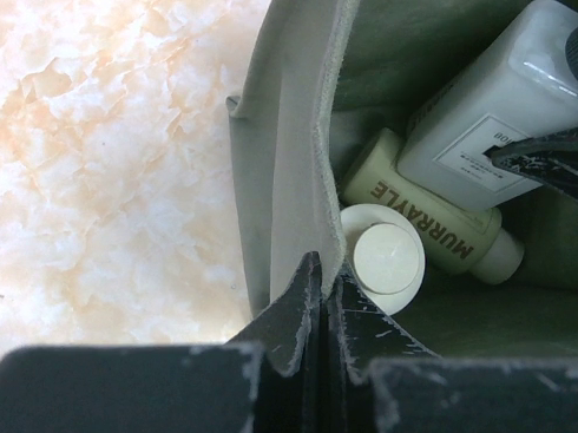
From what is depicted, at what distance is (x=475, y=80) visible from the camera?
8.95 inches

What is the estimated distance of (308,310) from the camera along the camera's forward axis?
0.325 ft

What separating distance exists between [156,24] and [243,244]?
0.675 feet

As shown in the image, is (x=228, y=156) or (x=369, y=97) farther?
(x=228, y=156)

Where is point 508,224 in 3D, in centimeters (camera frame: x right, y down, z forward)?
(17.1, 0.6, 34.6)

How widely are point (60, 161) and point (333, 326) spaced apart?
1.158 ft

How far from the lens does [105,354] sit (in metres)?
0.035

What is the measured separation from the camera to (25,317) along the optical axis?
364 mm

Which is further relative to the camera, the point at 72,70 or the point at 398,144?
the point at 72,70

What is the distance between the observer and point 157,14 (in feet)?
1.325

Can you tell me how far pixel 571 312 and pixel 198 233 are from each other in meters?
0.277

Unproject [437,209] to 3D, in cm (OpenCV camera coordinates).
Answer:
(10.3, -0.5, 31.5)

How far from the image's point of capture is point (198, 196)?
1.283ft

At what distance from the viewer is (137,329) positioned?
373 mm

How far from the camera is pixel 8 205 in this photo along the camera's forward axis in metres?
0.372

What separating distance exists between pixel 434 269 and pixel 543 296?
0.262ft

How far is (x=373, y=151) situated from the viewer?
12.66 inches

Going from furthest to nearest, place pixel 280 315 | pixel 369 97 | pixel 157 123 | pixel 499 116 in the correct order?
pixel 157 123 > pixel 369 97 > pixel 499 116 > pixel 280 315

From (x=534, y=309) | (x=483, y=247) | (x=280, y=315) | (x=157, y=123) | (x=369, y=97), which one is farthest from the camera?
(x=157, y=123)

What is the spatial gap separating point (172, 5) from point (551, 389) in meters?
0.441

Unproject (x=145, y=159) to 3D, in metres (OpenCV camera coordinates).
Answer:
(-0.118, -0.047, 0.389)

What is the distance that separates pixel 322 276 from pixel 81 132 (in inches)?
12.82

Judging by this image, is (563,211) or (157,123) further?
(157,123)
